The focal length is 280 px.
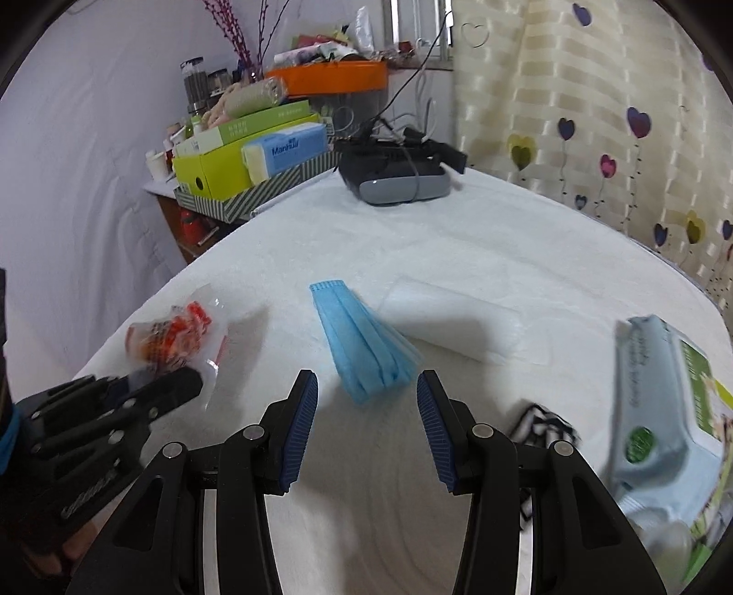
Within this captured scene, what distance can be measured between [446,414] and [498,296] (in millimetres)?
164

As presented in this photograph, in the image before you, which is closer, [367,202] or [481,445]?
[481,445]

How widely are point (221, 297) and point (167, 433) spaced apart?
0.133 metres

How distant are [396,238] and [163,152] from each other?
0.876m

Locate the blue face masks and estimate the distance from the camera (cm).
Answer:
(361, 343), 16.6 cm

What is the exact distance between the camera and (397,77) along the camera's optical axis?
532mm

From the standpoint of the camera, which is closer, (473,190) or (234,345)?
(234,345)

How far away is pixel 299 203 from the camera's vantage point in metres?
0.350

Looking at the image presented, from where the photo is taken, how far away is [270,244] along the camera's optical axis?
11.35 inches

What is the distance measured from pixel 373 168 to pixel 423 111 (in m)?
0.424

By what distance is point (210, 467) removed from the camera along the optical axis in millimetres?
64

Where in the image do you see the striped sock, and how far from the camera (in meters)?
[543, 424], 0.124 meters

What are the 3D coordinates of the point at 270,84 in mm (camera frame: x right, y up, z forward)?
(-186, 439, 404)

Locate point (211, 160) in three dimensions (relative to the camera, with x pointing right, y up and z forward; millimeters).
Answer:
(-236, 225, 346)

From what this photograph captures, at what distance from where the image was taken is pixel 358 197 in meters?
0.349

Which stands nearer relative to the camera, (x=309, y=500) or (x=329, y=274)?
(x=309, y=500)

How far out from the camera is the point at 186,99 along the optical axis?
61.4 cm

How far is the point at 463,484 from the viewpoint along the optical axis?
0.209 feet

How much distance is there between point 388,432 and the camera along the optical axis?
0.153 metres
